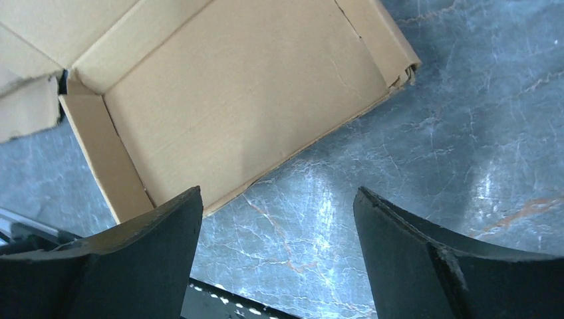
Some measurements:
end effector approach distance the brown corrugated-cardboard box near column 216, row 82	11 centimetres
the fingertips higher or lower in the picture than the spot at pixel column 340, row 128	lower
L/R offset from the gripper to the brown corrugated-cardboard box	5 centimetres to the left
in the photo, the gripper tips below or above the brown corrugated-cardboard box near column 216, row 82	below
